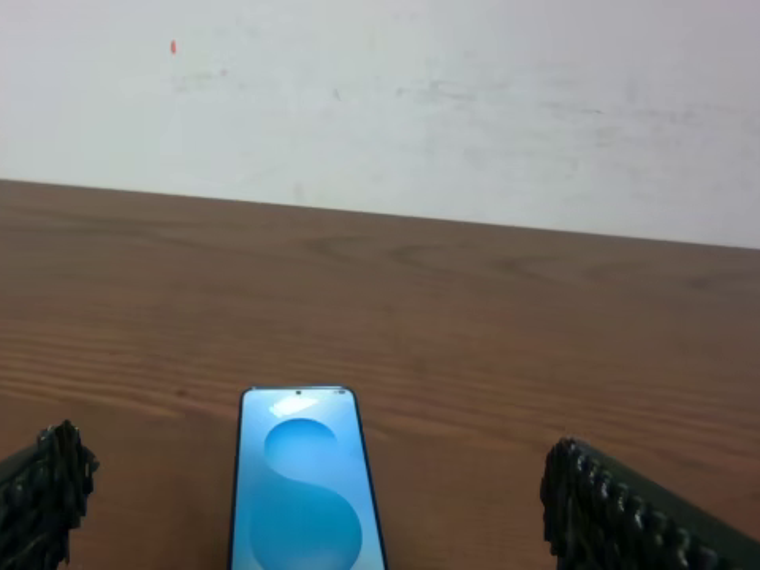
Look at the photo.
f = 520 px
Sideways and up-down adjustment to point the claw at the phone, in centimeters? Use a full sentence.
Answer: For a straight-on approach to the phone, shift the end effector 0.5 cm to the left and 14.8 cm down.
if the hand moves 6.5 cm straight ahead, does it still fall short of the phone
Answer: Yes.
